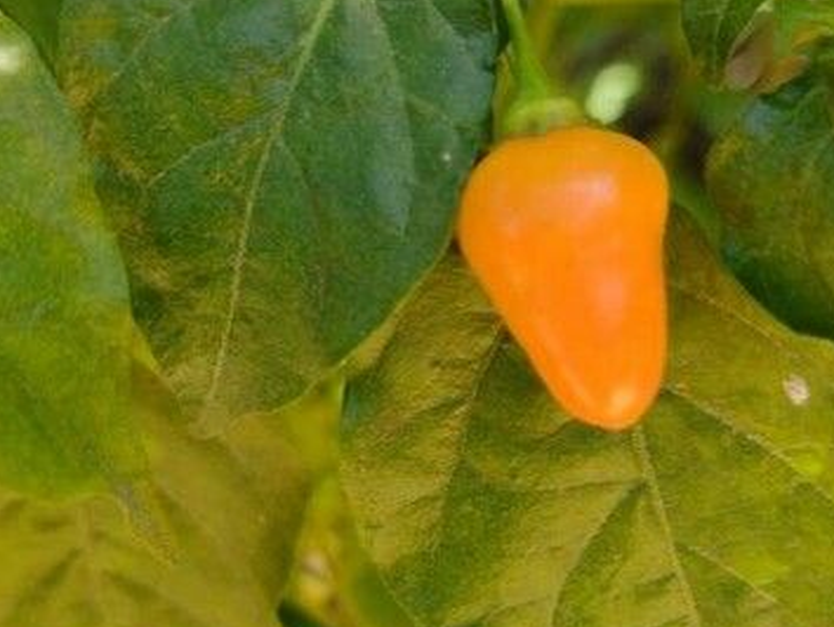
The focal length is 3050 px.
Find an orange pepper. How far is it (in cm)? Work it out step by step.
Pixel: (576, 265)
Endpoints: (540, 135), (620, 430)
Span in the image = sqrt((620 - 540)^2 + (430 - 135)^2) = 306 px
True span: about 2.6 cm
Depth = focal length * true span / span in the image = 3050 * 2.6 / 306 = 25.9 cm
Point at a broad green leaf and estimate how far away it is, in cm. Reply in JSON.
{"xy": [682, 569], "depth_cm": 28.2}
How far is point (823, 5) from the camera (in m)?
0.268
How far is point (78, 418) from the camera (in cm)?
25.2
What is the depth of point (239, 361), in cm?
26.1
